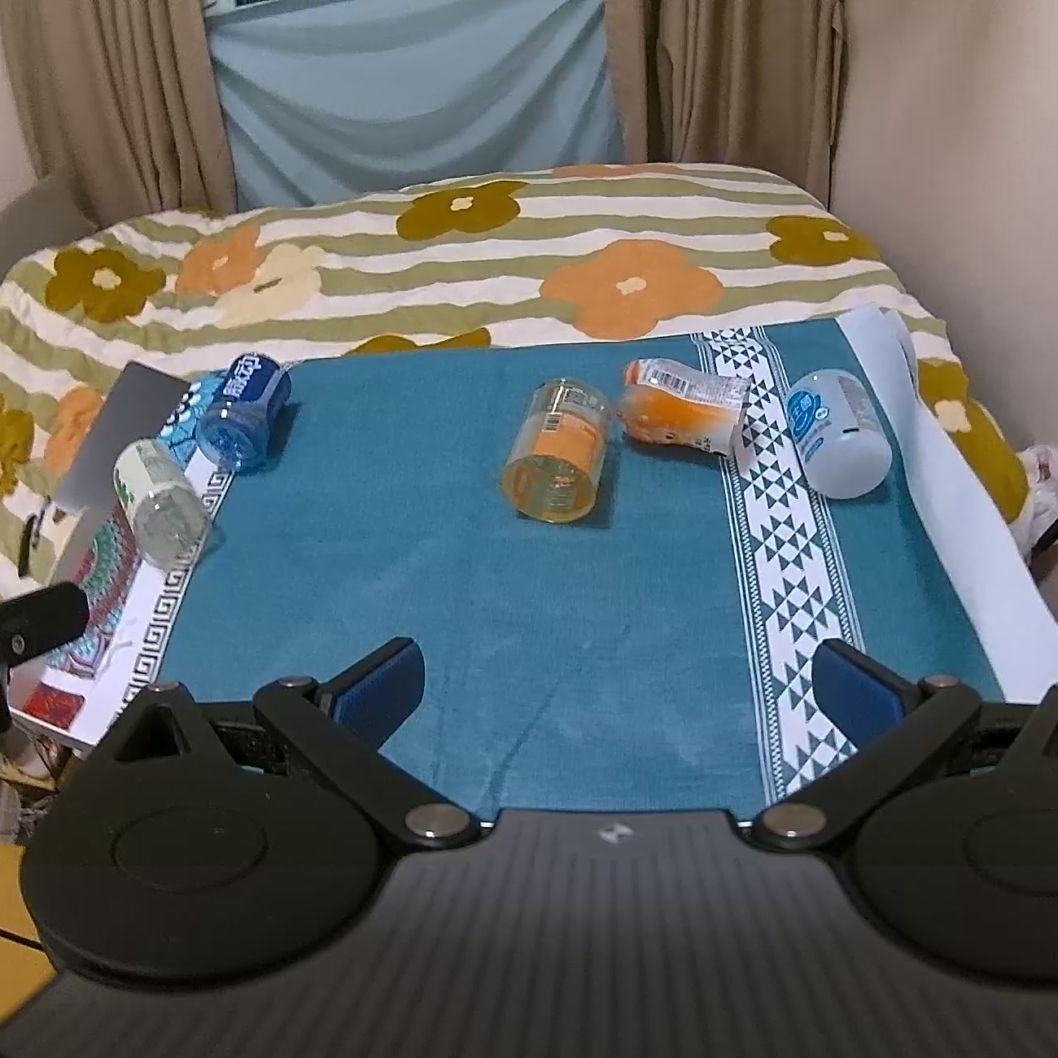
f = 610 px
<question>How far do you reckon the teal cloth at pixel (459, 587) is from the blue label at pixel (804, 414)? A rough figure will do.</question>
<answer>0.25 m</answer>
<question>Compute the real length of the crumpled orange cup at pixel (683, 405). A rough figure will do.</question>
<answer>Around 0.08 m, longest side.</answer>
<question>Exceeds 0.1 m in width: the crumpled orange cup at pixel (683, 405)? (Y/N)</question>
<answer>N</answer>
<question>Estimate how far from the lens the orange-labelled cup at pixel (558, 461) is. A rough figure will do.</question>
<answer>Estimated at 0.36 m.</answer>
